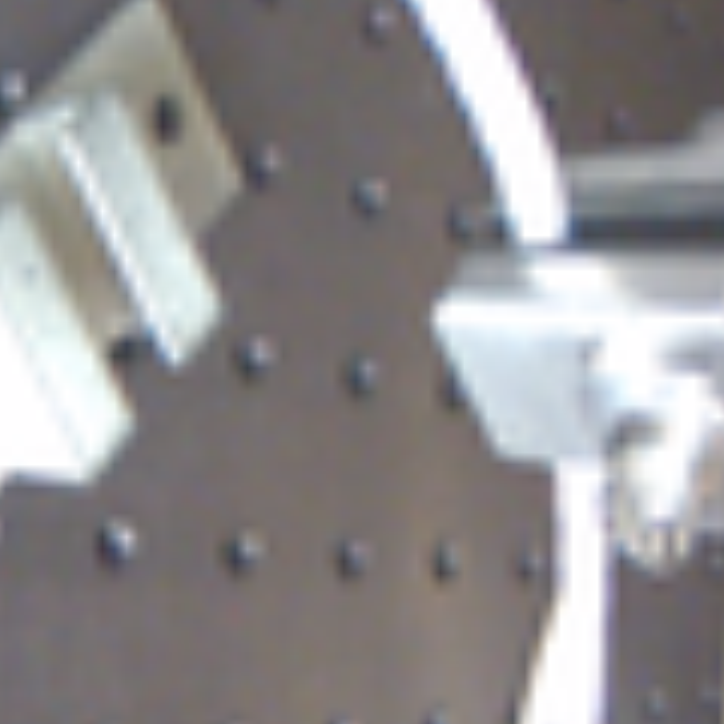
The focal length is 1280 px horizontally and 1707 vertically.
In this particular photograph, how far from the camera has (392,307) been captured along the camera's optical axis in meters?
0.238

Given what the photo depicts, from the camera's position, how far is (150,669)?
0.665 ft

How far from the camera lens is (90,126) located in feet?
0.539

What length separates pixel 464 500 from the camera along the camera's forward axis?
251mm

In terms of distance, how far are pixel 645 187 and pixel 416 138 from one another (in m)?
0.116

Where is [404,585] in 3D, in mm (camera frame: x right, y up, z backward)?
(8, -31, -241)

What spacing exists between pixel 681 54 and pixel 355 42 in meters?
0.109

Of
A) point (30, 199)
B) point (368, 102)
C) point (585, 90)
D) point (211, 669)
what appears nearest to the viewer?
point (30, 199)

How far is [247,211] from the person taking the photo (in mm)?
216

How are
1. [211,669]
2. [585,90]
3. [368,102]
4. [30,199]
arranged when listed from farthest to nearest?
1. [585,90]
2. [368,102]
3. [211,669]
4. [30,199]

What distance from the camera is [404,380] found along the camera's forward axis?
0.240 meters

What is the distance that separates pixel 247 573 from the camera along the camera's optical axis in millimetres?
216

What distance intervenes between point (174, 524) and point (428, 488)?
5.8cm

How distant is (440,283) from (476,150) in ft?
0.075

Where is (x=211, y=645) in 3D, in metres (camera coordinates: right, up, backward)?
(-0.025, -0.035, -0.211)

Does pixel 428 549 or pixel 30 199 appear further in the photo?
pixel 428 549

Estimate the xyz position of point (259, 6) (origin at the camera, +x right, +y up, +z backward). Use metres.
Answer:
(-0.017, 0.046, -0.217)

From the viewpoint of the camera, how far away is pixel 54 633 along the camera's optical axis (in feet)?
0.626

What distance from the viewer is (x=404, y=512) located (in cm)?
24.1
